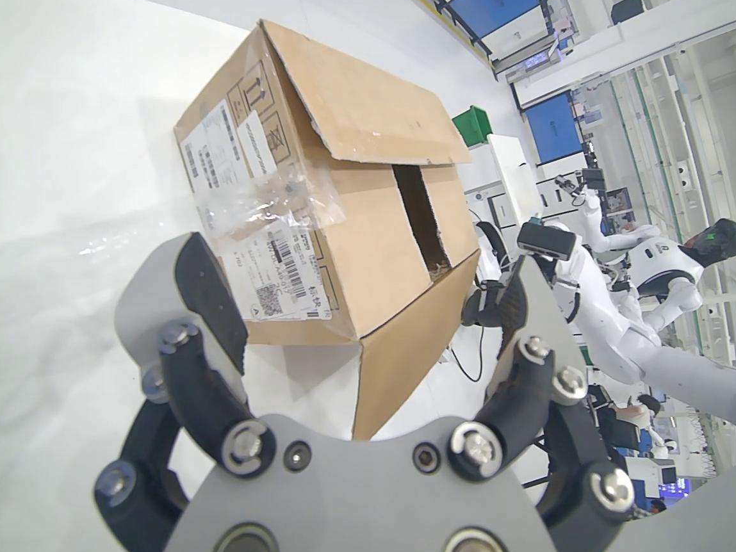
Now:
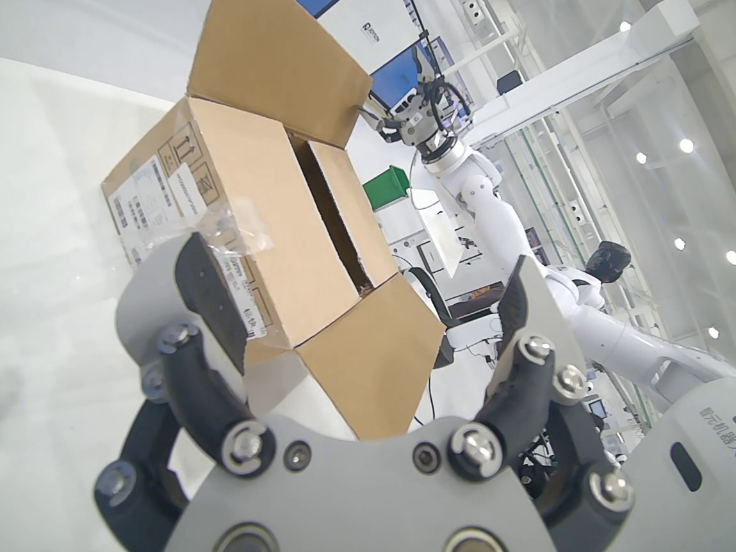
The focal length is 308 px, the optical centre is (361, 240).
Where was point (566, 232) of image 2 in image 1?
[666, 197]
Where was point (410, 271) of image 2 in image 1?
[478, 225]
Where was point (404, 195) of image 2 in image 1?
[483, 141]
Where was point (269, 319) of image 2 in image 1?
[335, 303]
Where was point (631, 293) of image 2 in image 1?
[727, 277]
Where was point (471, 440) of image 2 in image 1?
on the gripper
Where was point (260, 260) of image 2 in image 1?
[330, 235]
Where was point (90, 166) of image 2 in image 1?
[159, 110]
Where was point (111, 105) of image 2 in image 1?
[178, 39]
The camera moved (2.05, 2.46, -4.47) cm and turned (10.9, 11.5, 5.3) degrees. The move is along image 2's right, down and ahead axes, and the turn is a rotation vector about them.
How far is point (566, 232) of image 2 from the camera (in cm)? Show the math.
In image 1: (666, 197)
Lens distortion: too large to triangulate
Depth ≈ 582.1 cm
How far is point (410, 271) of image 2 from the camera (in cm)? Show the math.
In image 1: (478, 225)
Lens distortion: small
Corrected for the turn = (478, 225) rotated by (-10.9, -11.5, -5.3) degrees = (413, 276)
Disparity in y = 276 - 271 = 5 px, too small to triangulate
Depth ≈ 216.3 cm
